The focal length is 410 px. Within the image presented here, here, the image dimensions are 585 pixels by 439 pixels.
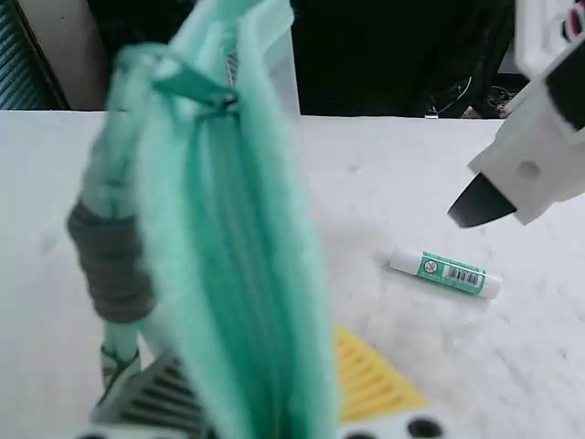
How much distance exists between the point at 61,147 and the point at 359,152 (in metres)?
0.313

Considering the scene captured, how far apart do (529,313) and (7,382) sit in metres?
0.359

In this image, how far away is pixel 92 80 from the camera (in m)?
1.215

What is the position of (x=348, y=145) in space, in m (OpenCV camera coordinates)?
(0.064, -0.086, 0.471)

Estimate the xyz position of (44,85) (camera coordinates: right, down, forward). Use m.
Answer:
(-0.594, -0.325, 0.991)

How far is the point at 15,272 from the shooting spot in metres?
0.306

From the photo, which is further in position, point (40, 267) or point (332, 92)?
point (332, 92)

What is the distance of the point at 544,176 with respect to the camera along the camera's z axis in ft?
0.597

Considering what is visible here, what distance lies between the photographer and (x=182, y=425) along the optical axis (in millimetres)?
119

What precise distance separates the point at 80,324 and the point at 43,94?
3.017 feet

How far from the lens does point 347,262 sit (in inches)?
13.36

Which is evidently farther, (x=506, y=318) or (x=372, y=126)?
(x=372, y=126)

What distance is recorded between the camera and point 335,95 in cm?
66.0

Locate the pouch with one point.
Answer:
[228,273]

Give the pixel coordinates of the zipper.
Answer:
(219,183)

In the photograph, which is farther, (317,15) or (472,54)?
(472,54)

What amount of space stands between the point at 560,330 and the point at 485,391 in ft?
0.295

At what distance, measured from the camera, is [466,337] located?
0.965 feet

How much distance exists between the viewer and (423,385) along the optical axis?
26.4cm
